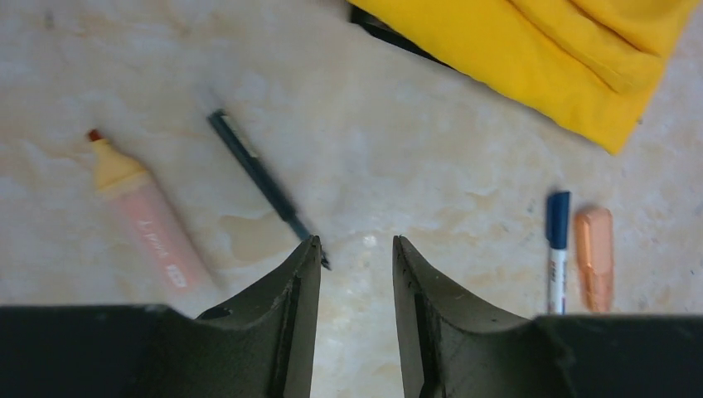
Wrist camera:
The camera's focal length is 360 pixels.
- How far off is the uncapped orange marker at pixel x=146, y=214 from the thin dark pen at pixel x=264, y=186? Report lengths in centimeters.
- 5.7 cm
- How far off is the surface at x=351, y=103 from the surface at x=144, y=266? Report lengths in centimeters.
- 14.1 cm
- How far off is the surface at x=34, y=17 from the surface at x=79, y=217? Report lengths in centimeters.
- 9.1 cm
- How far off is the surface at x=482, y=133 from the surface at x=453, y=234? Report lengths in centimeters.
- 6.8 cm
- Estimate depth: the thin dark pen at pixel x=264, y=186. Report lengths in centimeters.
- 19.2 cm
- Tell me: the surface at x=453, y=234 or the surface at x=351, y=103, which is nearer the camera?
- The surface at x=351, y=103
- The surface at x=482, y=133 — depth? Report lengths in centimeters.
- 23.4 cm
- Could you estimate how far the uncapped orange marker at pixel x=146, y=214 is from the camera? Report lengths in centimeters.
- 16.9 cm
